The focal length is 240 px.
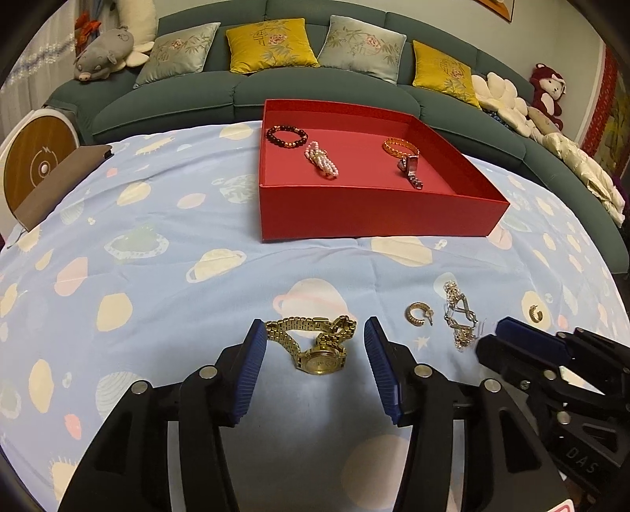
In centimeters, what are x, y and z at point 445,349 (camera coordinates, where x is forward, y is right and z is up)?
(14.0, 8.6, -5.7)

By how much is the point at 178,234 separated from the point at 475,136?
1128 millimetres

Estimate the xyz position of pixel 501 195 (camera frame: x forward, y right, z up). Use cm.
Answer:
(19.4, 19.3, 7.3)

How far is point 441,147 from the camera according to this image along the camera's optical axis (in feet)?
0.912

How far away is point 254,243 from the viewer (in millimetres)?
180

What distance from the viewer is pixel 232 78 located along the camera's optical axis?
27.77 inches

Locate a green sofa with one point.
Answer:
(252,91)

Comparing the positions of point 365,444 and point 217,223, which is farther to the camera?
point 217,223

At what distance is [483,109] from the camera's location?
92.3 centimetres

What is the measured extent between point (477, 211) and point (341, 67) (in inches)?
45.68

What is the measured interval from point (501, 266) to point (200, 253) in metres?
0.275

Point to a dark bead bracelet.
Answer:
(286,136)

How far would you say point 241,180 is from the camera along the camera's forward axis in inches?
9.07

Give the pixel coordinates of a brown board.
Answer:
(59,183)

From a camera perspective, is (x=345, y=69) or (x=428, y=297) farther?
(x=345, y=69)

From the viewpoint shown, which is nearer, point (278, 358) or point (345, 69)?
point (278, 358)

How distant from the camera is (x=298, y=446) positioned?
10.0cm

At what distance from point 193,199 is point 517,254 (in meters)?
0.357

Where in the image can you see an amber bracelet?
(400,147)

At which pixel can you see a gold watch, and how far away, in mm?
(315, 345), 135 mm

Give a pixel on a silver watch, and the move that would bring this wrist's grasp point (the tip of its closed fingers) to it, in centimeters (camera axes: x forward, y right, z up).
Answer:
(412,169), offset (13.1, 11.5, 14.9)

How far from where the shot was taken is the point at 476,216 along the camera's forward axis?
19.2cm

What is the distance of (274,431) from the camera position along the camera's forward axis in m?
0.103
